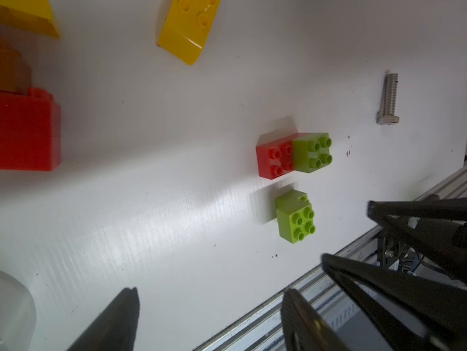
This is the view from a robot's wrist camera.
On the wrist cam picture, the yellow brick is away from where the fingers aim, vertically, by 11 centimetres up.
To grasp the yellow brick, the jaws have to slide left.
Measured at the fingertips, my distance to the grey bolt is 36 centimetres.
For the fingertips to be even with the yellow brick, the arm must advance 13 centimetres.
